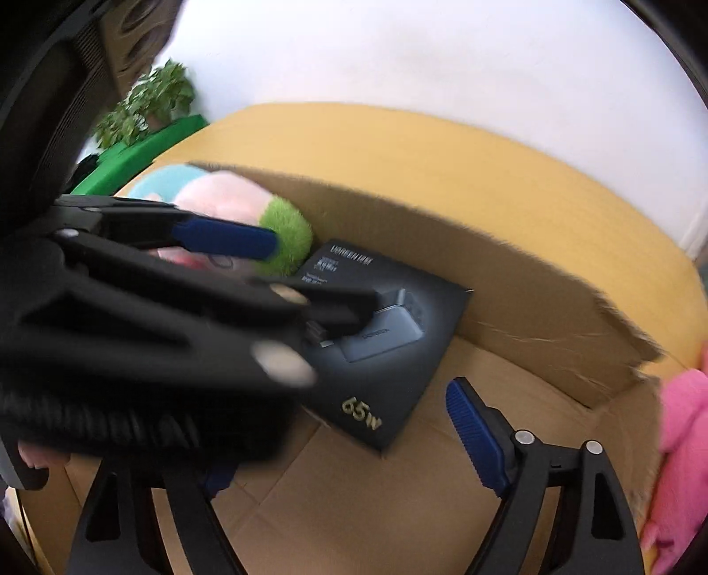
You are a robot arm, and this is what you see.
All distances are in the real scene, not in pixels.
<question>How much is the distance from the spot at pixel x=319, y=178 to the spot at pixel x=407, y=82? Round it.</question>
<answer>40 centimeters</answer>
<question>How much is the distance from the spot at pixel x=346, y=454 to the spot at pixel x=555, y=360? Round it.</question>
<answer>16 centimeters</answer>
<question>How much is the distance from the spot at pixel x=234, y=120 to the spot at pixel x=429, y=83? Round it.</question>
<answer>53 centimeters</answer>
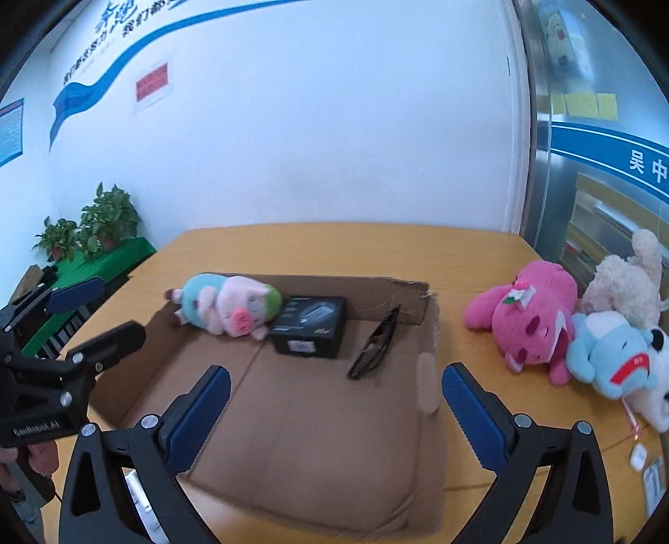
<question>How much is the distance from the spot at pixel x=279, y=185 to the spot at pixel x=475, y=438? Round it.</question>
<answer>92 centimeters</answer>
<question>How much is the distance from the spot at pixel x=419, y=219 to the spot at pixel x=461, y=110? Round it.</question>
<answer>41 centimeters</answer>
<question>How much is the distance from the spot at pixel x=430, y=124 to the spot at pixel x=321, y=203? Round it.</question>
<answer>46 centimeters</answer>
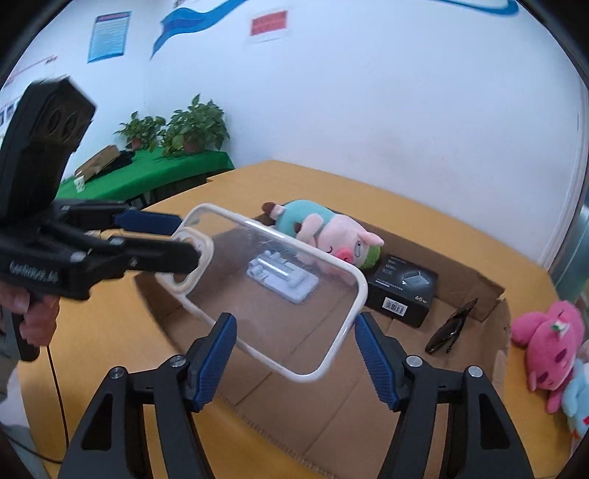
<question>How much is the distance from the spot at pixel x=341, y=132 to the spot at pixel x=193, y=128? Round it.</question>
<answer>78 centimeters</answer>
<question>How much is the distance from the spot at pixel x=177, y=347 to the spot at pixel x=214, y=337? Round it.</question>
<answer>22 centimeters</answer>
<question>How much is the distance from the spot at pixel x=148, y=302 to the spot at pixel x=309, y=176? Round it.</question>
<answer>76 centimeters</answer>
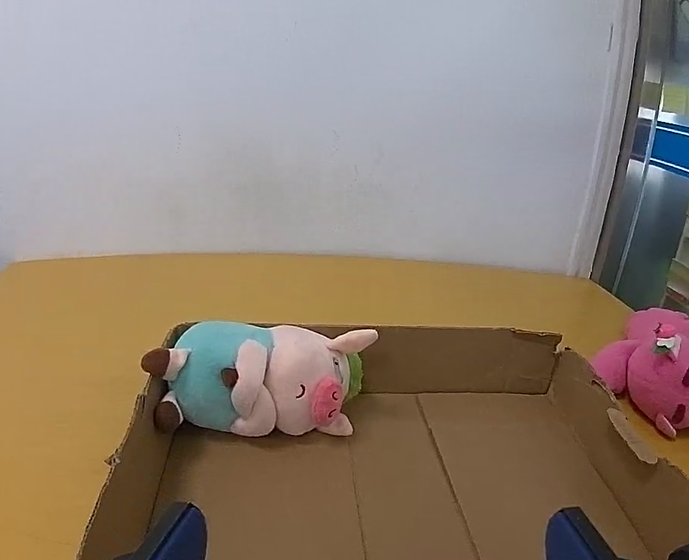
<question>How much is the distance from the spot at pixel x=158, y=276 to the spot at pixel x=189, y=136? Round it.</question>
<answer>26 centimeters</answer>
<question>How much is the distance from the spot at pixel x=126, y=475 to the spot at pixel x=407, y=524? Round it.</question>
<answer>21 centimeters</answer>
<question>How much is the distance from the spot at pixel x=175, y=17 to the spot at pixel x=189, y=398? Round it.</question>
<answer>69 centimeters</answer>
